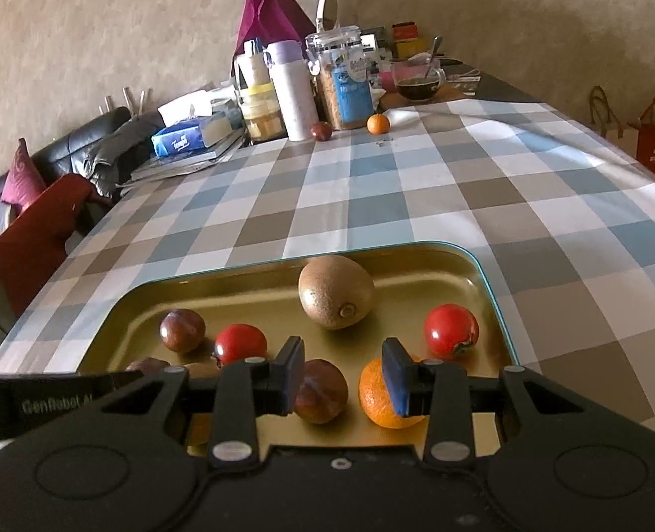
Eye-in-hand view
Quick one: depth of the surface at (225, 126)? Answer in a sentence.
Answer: The camera is separated from the surface at (225, 126) by 0.772 metres.
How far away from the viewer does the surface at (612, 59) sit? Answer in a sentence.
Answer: The distance from the camera to the surface at (612, 59) is 1.320 metres.
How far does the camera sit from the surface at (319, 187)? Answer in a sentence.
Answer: Along the camera's viewing axis, the surface at (319, 187) is 0.483 metres out.
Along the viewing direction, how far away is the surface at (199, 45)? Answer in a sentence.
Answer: Along the camera's viewing axis, the surface at (199, 45) is 1.549 metres out.
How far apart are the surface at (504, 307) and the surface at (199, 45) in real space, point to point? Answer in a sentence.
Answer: The distance of the surface at (504, 307) from the surface at (199, 45) is about 1.894 metres.
